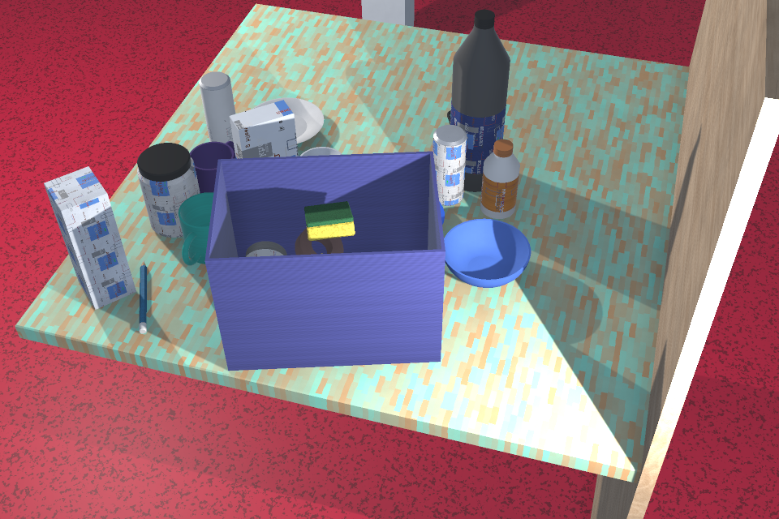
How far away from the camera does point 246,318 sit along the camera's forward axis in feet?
4.12

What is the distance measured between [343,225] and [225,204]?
20.5cm

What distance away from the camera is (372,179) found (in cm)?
135.0

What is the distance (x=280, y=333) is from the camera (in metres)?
1.28

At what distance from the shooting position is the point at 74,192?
1.30 metres

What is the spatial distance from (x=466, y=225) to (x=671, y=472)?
3.648 feet

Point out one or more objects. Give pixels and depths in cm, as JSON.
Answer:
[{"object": "bowl", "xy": [486, 252], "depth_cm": 148.6}, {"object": "box", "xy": [91, 236], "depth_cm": 132.8}]

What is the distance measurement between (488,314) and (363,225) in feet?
0.75

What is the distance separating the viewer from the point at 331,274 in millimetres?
1203

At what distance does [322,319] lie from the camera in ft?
4.14

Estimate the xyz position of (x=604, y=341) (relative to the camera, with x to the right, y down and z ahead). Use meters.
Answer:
(0.309, 0.119, 1.362)

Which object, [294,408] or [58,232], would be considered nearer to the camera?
[294,408]

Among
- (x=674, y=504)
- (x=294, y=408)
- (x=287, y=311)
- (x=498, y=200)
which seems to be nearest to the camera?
(x=287, y=311)

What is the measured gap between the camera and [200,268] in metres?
1.48

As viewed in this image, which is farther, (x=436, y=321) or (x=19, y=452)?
(x=19, y=452)

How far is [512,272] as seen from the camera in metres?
1.45

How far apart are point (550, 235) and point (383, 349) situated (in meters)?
0.37

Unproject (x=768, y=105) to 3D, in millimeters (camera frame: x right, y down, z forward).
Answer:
(316, -129, 790)
